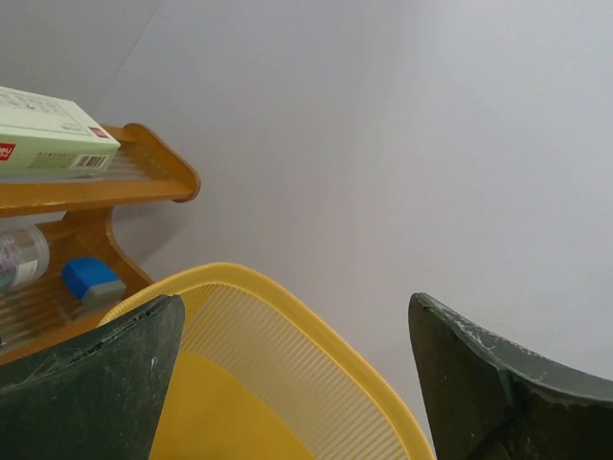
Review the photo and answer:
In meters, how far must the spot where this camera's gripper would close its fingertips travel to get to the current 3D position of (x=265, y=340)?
0.26

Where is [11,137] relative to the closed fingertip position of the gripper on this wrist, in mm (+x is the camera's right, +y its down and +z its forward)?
(-166, -79, 91)

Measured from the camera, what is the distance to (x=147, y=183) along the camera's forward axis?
1.266ft

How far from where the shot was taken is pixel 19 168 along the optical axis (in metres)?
0.26

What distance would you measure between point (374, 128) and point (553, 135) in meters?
0.19

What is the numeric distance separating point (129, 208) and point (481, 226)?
0.44 meters

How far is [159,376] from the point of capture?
12.4 centimetres

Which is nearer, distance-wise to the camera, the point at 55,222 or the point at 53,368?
the point at 53,368

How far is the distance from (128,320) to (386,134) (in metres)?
0.41

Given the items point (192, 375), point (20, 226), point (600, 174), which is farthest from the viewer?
point (600, 174)

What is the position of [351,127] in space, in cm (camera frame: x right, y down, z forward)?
(5.1, -11.7, 47.6)

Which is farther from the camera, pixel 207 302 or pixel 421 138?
pixel 421 138

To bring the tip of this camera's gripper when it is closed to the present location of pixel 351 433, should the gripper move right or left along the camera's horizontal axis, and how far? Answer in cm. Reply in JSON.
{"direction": "right", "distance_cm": 4.6}

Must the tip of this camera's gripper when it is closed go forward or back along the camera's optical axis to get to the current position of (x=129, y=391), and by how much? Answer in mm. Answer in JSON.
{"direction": "back", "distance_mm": 43}

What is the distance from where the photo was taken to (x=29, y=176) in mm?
270

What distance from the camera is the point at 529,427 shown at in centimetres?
6.7

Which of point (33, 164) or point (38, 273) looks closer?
point (33, 164)

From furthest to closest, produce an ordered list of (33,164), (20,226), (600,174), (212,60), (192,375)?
(212,60), (600,174), (192,375), (20,226), (33,164)

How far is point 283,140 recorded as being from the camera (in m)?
0.49

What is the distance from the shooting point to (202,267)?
31.6 cm

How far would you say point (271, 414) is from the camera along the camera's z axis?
403 millimetres

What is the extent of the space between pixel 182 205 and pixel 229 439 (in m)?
0.28

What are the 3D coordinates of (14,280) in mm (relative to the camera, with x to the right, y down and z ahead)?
(-236, 41, 336)

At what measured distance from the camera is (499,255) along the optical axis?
1.517 ft

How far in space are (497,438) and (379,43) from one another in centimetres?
45.8

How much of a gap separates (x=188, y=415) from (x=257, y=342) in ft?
0.30

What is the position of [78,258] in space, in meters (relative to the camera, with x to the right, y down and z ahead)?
(-0.235, 0.029, 0.427)
